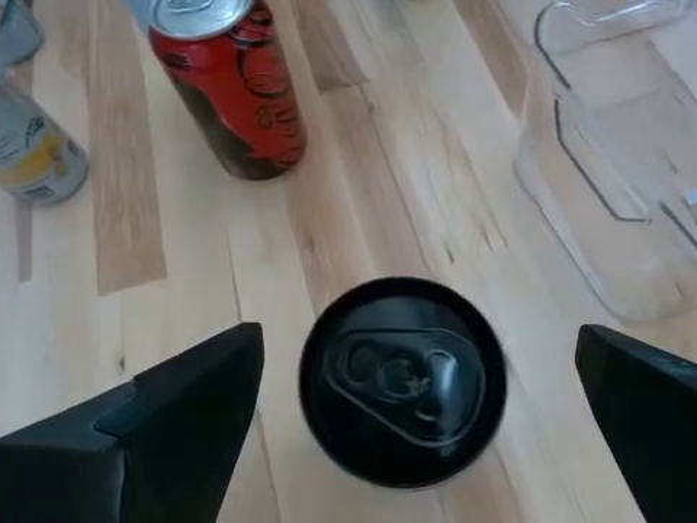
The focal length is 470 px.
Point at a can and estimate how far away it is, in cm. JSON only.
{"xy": [214, 35], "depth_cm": 22.7}
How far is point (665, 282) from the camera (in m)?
0.29
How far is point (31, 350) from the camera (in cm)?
29.4
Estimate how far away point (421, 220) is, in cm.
31.7
